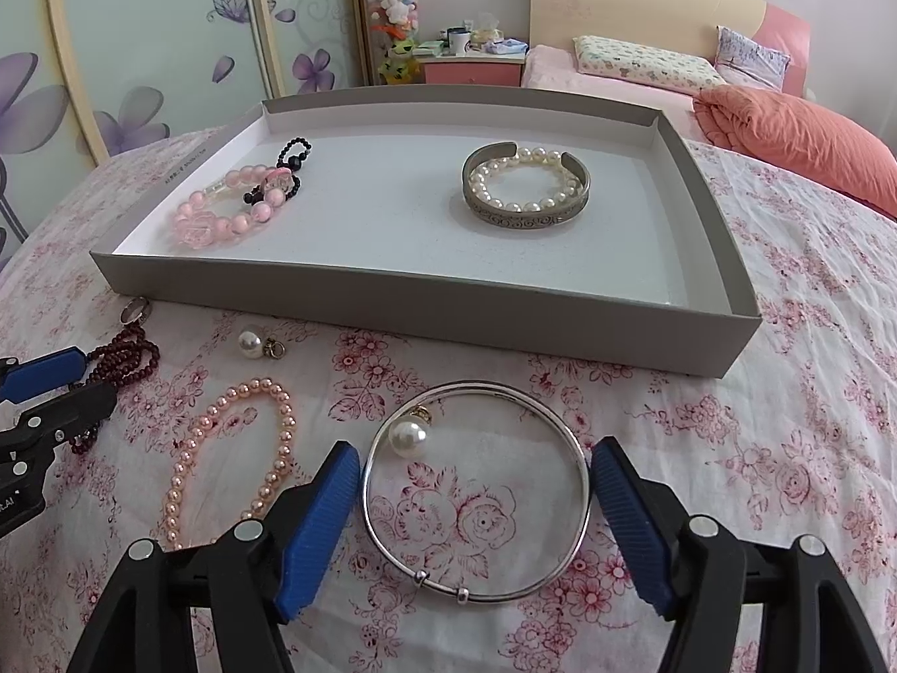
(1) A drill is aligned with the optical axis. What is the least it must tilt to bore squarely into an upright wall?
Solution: ~52 deg
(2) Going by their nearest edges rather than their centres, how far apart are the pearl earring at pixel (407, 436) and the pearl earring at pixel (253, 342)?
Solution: ~5.9cm
